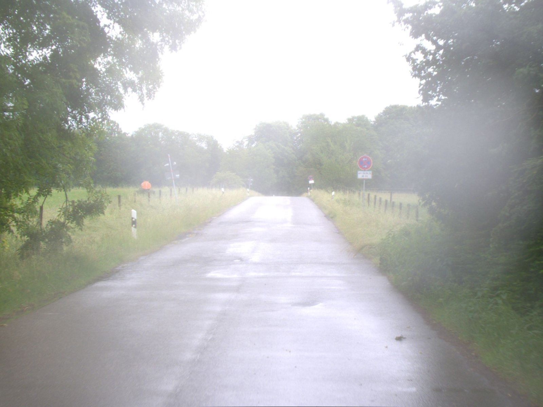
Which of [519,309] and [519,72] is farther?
[519,72]

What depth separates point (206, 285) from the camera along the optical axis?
1846cm

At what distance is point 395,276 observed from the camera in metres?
20.2

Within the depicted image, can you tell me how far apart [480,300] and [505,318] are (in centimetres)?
177

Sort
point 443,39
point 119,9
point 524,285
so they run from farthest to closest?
1. point 119,9
2. point 443,39
3. point 524,285

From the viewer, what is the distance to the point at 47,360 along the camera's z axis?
33.9ft

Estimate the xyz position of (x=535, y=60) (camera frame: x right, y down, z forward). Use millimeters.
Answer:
(3084, -1663, 13525)

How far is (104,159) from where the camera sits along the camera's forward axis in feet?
64.9

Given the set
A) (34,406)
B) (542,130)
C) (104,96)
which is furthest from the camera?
(104,96)

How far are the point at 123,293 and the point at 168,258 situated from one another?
832 cm

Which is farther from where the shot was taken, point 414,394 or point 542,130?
point 542,130

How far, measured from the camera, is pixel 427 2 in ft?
42.7

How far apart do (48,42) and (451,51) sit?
24.7ft

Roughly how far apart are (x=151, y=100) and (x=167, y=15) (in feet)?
14.7

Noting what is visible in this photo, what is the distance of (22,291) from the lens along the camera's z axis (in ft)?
50.5

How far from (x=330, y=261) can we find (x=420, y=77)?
420 inches

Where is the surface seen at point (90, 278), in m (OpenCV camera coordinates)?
(-2.98, 1.23, 19.17)

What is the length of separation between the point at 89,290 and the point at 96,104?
3442mm

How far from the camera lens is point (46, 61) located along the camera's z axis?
2065 cm

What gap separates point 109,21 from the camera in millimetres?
17770

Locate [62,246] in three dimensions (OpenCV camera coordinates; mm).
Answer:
(-3825, 780, 21323)

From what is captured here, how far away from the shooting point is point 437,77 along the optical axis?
44.0ft

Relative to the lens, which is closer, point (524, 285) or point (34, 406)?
point (34, 406)
